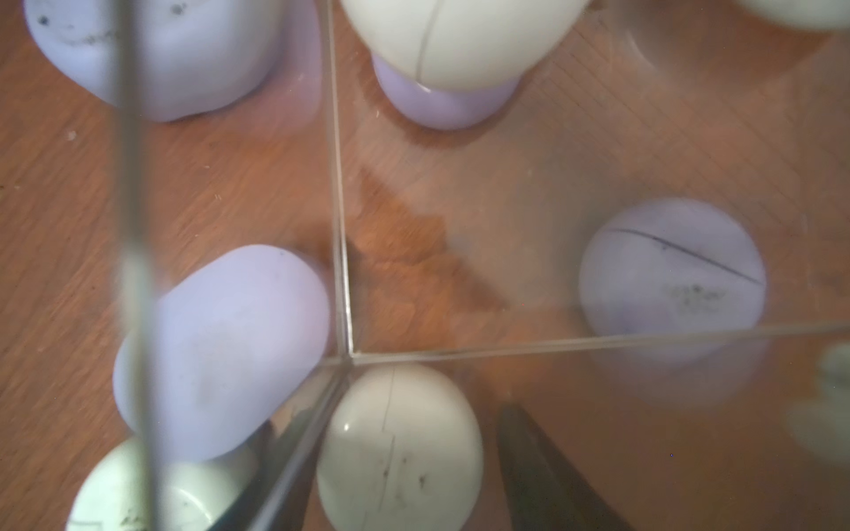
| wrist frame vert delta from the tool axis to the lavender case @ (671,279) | 4.5cm up. |
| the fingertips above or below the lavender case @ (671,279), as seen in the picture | Below. |
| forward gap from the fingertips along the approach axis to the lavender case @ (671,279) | 1.3cm. |
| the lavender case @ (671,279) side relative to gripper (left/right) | Right. |
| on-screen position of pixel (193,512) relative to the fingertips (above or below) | Below. |
